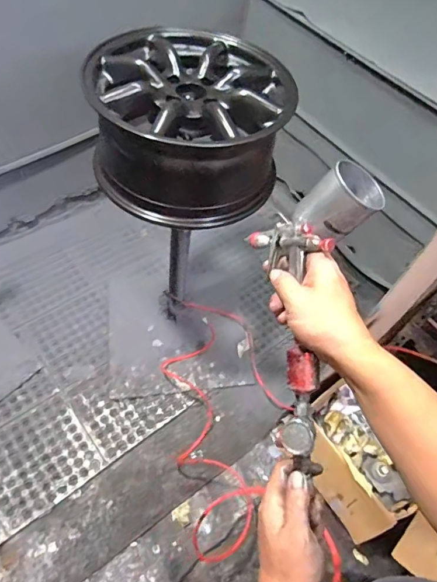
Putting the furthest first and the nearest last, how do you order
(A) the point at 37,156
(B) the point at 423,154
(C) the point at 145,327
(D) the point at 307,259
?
(A) the point at 37,156
(C) the point at 145,327
(B) the point at 423,154
(D) the point at 307,259

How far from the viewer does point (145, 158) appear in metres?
0.858

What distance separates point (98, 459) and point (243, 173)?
0.985m

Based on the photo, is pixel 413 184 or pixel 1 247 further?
pixel 1 247

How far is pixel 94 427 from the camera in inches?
55.29

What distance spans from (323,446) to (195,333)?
63.3cm

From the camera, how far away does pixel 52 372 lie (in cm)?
146.7

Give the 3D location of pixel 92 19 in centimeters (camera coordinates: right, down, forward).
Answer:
(-50.1, -107.6, 168.4)

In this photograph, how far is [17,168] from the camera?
1792 mm

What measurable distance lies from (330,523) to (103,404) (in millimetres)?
810

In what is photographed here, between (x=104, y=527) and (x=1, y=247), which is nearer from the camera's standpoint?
(x=104, y=527)

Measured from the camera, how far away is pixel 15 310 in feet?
5.217

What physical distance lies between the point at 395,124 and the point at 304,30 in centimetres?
47.7

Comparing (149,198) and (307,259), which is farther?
(149,198)

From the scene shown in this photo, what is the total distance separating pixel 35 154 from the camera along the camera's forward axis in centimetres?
181.3

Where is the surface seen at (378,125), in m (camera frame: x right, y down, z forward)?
(0.564, -0.584, 1.504)

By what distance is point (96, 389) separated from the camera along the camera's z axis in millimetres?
1468

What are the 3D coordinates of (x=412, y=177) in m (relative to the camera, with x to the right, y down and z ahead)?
(0.677, -0.396, 1.487)

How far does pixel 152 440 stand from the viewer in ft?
4.532

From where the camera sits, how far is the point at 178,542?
4.081ft

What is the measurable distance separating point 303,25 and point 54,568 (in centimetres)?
189.8

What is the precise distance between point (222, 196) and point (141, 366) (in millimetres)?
809

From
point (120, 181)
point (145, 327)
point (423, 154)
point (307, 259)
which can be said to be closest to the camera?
point (307, 259)
